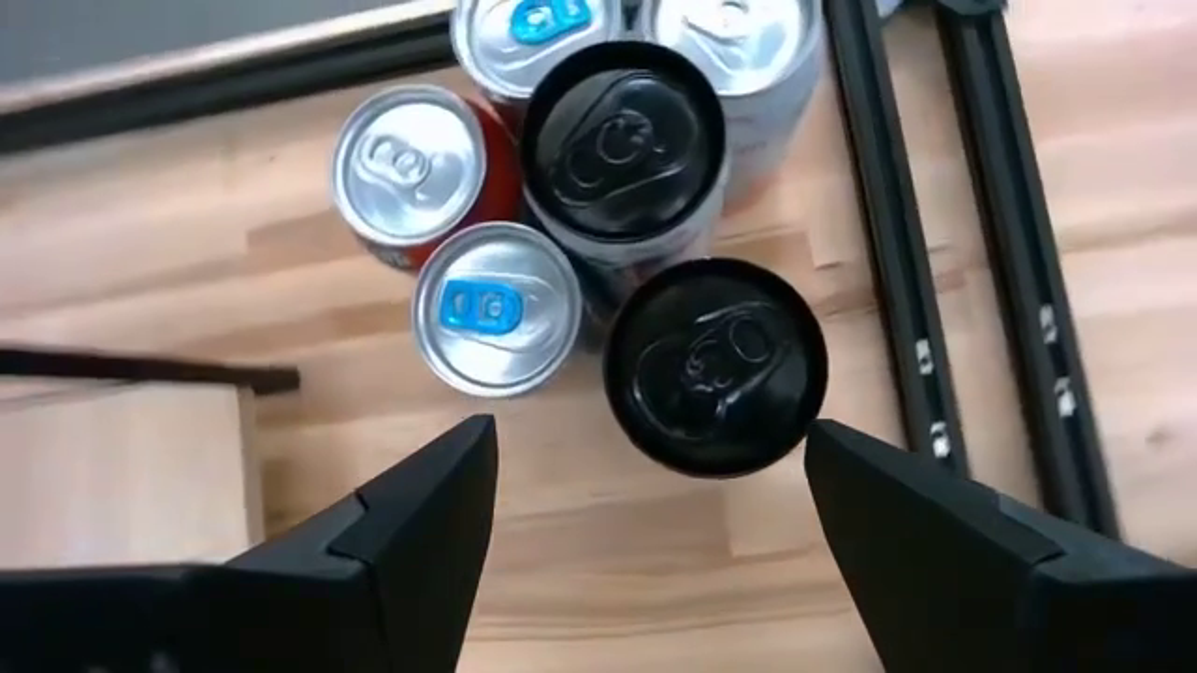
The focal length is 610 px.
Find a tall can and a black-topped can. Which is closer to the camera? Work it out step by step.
Tall can: pixel (750, 40), depth ≈ 19.3 cm
Black-topped can: pixel (717, 346), depth ≈ 15.2 cm
Comparison: 15.2 < 19.3
Closer to the camera: black-topped can
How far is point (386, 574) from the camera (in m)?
0.061
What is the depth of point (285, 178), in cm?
34.6
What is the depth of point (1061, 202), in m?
0.285
